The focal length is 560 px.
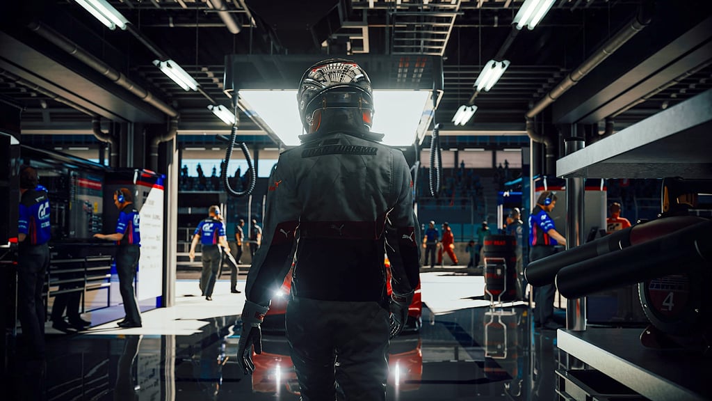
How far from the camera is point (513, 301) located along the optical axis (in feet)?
33.8

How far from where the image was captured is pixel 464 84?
31.1 feet

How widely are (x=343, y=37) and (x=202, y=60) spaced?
2.91 m

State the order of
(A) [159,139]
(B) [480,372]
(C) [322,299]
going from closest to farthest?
1. (C) [322,299]
2. (B) [480,372]
3. (A) [159,139]

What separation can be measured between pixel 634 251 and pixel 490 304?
969cm

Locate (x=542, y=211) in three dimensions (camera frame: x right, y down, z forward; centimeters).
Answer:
(240, 14, 722)

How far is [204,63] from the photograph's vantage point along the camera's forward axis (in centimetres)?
816

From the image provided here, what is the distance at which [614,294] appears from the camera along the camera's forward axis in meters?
9.05

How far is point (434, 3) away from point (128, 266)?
4.88 metres

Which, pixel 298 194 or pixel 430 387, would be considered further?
pixel 430 387

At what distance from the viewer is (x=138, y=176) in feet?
28.9

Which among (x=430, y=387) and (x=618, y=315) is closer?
(x=430, y=387)

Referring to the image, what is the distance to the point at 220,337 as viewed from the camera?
21.1 feet

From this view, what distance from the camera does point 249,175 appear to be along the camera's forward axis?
6211 mm

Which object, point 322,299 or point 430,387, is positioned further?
point 430,387

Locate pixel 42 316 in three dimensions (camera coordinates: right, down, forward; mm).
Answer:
(-3184, 1174, 5691)

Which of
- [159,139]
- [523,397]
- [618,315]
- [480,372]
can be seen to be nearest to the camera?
[523,397]

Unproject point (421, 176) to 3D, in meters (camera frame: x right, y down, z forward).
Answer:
(3.41, -1.26, 29.47)

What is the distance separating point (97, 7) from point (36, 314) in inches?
118

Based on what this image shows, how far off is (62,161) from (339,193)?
22.2ft

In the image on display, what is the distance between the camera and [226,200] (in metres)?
23.8

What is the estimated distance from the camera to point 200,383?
14.1 feet

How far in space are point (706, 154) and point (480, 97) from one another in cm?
955
